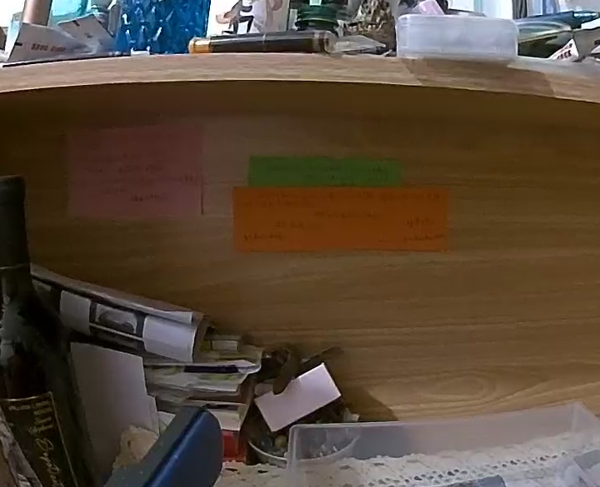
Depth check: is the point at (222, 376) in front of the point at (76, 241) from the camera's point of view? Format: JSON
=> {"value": true}
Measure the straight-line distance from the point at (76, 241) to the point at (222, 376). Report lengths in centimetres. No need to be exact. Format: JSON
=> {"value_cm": 22}
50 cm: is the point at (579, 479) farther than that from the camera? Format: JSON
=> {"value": false}
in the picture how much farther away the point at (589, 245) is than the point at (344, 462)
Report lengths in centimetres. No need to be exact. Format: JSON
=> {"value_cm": 7}
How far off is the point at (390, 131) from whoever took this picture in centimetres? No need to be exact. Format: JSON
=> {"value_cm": 48}
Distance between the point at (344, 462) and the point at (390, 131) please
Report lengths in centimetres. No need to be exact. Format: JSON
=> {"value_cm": 31}
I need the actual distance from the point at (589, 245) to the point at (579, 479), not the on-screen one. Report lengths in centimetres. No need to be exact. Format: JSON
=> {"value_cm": 25}
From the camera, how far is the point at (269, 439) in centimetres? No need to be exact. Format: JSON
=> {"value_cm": 44}
